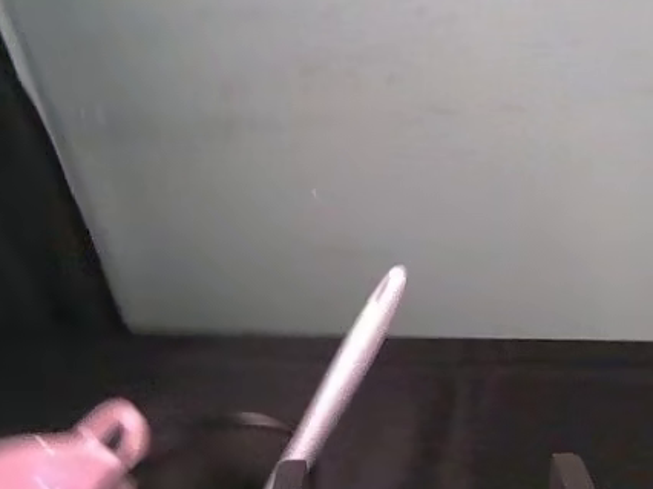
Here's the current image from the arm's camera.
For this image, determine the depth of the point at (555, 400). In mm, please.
395 millimeters
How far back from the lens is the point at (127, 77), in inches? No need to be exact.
35 inches
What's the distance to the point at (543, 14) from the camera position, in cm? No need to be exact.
65 centimeters
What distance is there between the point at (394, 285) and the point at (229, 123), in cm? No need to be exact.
68 centimeters
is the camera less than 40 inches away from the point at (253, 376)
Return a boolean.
true
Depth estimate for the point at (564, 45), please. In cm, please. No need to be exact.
65 centimeters
